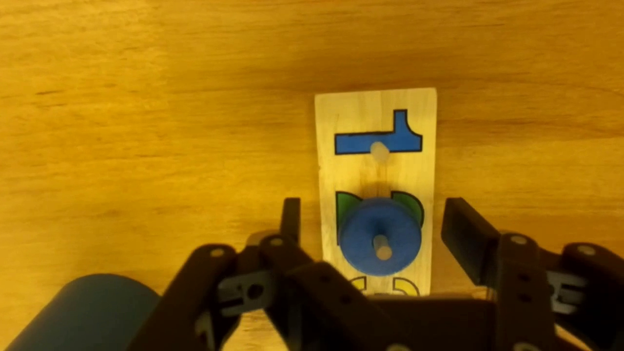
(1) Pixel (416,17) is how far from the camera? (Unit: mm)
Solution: 157 mm
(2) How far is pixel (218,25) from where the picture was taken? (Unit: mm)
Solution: 160 mm
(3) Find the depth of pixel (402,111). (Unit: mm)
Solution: 163 mm
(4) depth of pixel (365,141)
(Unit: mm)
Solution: 167 mm
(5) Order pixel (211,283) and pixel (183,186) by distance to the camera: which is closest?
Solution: pixel (211,283)
